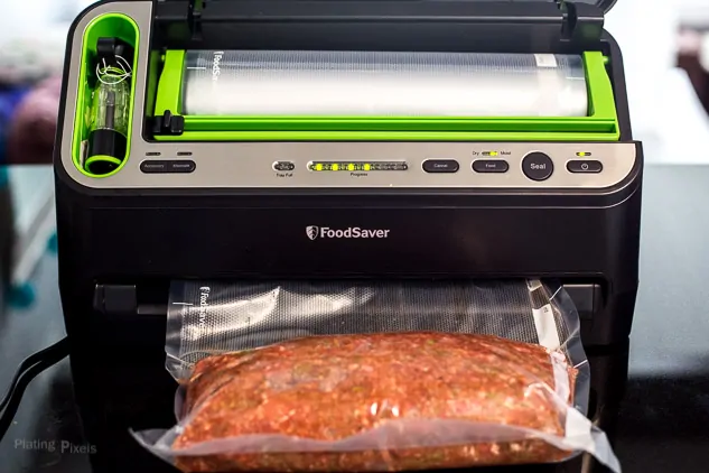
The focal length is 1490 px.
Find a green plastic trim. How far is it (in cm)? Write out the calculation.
Location: (397, 124)
Opposite edges: (158, 111), (615, 118)
Apparent size = √((615 - 158)² + (118 - 111)²) = 457 px
True size ≈ 31.7 cm
Depth = focal length × true size / apparent size = 1490 × 31.7 / 457 = 103.4 cm
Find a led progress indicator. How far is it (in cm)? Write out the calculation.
Location: (357, 166)
Opposite edges: (308, 166), (408, 166)
Apparent size = 408 - 308 = 100 px
True size ≈ 6.8 cm
Depth = focal length × true size / apparent size = 1490 × 6.8 / 100 = 101.3 cm
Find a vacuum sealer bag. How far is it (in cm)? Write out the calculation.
Location: (376, 376)
Opposite edges: (175, 376), (588, 376)
Apparent size = 588 - 175 = 413 px
True size ≈ 26.0 cm
Depth = focal length × true size / apparent size = 1490 × 26.0 / 413 = 93.8 cm
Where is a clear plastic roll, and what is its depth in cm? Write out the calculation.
Location: (380, 84)
Opposite edges: (185, 81), (585, 84)
Apparent size = √((585 - 185)² + (84 - 81)²) = 400 px
True size ≈ 28.1 cm
Depth = focal length × true size / apparent size = 1490 × 28.1 / 400 = 104.7 cm
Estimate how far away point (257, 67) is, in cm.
105.5
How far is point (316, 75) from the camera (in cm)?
104.9
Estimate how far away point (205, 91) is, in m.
1.04
